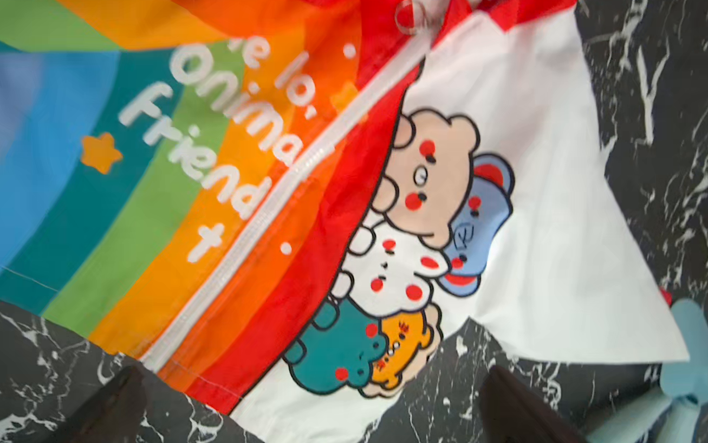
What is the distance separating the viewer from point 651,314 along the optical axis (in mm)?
342

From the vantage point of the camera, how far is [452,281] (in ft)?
0.96

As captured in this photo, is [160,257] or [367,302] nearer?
[160,257]

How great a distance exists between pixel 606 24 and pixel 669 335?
0.815 ft

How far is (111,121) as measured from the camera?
0.20 m

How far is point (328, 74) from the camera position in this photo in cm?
22.7

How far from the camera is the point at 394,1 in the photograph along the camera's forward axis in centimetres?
22.2

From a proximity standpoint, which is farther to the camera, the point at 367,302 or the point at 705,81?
the point at 705,81

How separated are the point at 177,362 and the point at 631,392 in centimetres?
45.8

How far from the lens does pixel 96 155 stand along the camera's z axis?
0.667 feet

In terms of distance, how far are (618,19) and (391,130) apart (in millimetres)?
209

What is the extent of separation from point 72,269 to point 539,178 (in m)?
0.34

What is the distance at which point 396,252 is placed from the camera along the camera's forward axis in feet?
0.92

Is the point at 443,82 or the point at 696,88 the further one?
the point at 696,88

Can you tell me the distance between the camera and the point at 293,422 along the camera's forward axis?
303 mm

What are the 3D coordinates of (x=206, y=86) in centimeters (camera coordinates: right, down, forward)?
(-9.3, -7.9, 21.2)

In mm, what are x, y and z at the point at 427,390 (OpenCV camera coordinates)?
(64, 141, 357)
